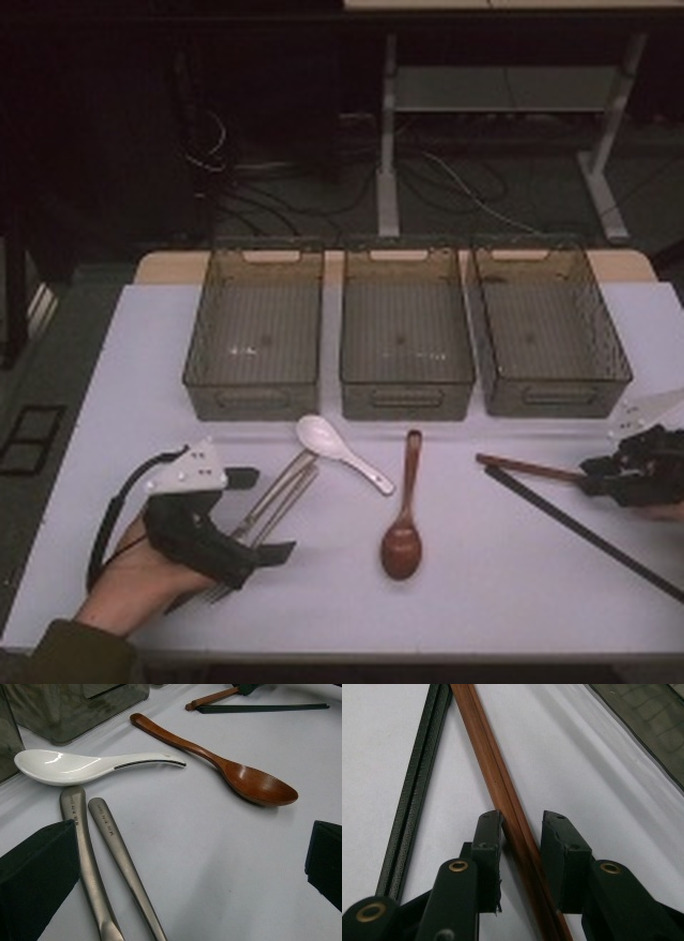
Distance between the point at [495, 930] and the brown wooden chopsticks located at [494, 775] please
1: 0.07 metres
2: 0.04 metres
1: 0.07 metres
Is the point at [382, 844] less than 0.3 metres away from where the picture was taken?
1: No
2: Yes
2: Yes
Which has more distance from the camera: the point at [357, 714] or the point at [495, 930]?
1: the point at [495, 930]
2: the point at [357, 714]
2: the point at [357, 714]
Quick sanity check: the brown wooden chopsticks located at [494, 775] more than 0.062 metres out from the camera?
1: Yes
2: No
1: Yes
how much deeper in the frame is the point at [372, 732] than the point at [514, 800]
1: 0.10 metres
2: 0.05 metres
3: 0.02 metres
3: 0.02 metres
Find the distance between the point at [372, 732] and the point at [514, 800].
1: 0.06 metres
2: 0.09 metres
2: 0.09 metres
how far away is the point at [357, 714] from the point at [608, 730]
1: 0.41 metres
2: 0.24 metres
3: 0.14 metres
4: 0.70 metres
3: 0.14 metres
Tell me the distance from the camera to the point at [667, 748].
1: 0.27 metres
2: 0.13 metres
2: 0.13 metres
